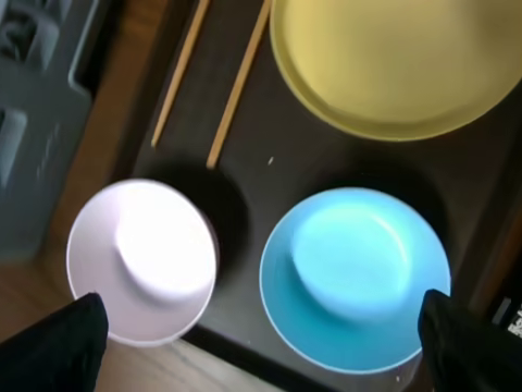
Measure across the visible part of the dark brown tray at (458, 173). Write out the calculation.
True size ≈ 30.4 cm
Edges: (141, 94), (512, 210)
Apparent size = √((512 - 141)² + (210 - 94)²) = 389 px
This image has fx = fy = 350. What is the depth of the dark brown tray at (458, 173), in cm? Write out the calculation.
Distance from the camera = focal length · true size / apparent size = 350 · 30.4 / 389 = 27.4 cm
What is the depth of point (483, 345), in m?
0.068
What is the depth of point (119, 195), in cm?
26.4
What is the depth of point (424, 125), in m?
0.255
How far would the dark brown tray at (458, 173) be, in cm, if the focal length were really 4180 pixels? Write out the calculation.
Distance from the camera = focal length · true size / apparent size = 4180 · 30.4 / 389 = 326.7 cm
